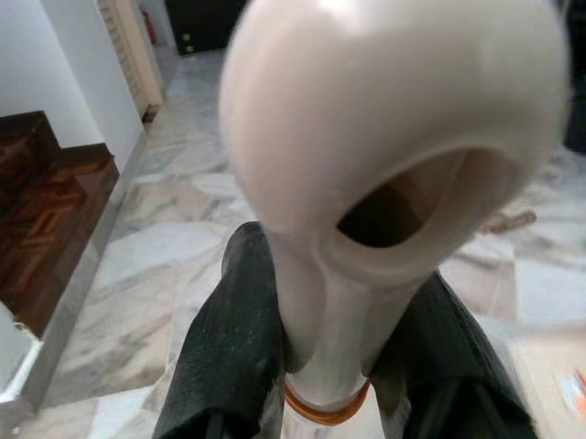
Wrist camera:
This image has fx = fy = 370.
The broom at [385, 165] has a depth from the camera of 4.7 centimeters.
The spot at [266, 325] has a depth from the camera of 5.9 centimeters.
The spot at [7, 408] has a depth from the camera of 86.3 centimeters.
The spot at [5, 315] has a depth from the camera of 86.7 centimeters.
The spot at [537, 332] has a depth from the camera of 94.1 centimeters.
